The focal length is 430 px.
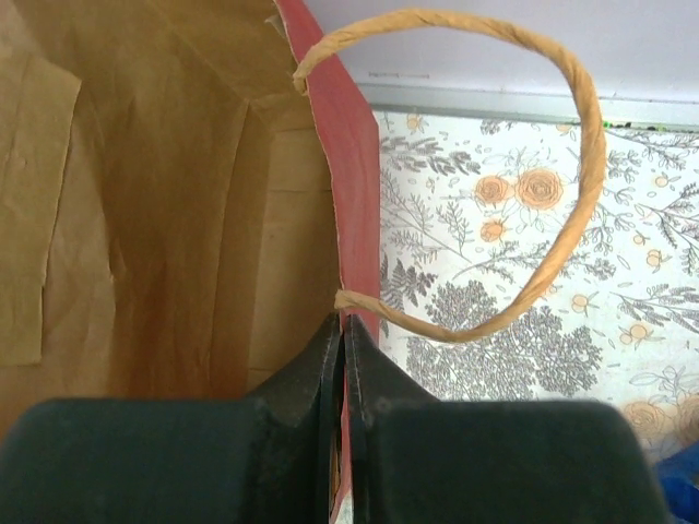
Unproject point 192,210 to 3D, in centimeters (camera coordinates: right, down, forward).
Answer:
(-12.5, -4.6, 33.3)

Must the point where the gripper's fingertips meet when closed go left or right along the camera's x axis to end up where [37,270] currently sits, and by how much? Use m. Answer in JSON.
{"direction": "left", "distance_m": 0.152}

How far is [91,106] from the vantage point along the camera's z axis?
247 millimetres

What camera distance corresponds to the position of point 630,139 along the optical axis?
36.7 centimetres

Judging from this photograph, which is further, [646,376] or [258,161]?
[258,161]

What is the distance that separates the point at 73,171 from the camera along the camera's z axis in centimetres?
23.1

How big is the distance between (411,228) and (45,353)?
29.1cm

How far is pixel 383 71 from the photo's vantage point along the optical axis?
43.3 cm

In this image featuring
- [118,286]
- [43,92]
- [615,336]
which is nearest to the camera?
[43,92]

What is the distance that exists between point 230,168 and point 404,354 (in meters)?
0.22

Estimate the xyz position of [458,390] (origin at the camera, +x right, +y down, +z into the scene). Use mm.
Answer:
(89, 102, 355)

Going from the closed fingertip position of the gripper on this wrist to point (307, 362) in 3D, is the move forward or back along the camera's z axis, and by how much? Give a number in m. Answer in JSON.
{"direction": "back", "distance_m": 0.053}

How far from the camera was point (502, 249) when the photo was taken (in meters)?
0.37

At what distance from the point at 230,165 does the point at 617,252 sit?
338mm

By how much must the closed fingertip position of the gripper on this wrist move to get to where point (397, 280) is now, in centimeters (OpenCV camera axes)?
(4.5, -0.8, 23.9)

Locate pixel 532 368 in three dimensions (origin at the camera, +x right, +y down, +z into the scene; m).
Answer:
(0.148, 0.082, 0.346)

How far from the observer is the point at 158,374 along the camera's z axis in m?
0.29

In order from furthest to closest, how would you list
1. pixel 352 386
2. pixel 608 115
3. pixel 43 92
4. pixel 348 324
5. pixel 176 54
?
pixel 608 115
pixel 176 54
pixel 43 92
pixel 348 324
pixel 352 386

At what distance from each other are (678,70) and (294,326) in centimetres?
38.2

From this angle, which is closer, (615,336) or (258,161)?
(615,336)

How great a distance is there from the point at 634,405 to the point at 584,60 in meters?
0.28

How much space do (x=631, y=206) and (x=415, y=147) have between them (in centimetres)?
19.5

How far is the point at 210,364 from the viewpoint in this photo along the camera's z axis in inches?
13.58

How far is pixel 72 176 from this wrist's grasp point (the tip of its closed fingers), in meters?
0.18

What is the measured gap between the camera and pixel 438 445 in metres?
0.03

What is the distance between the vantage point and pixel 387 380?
0.09 m
